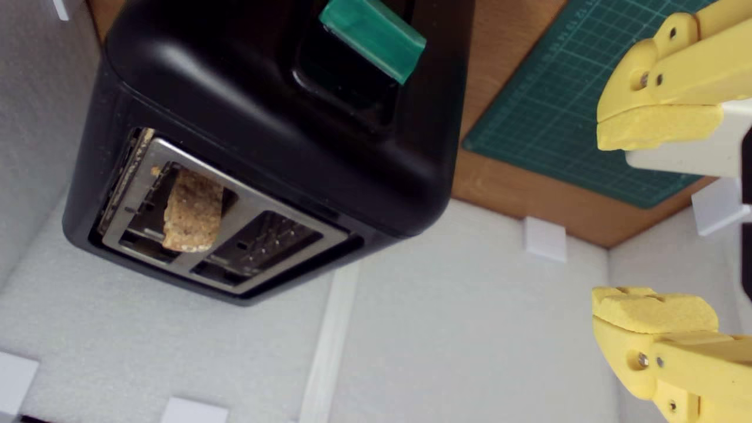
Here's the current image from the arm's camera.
* **the block at (544, 232) measured width (inches):** 3
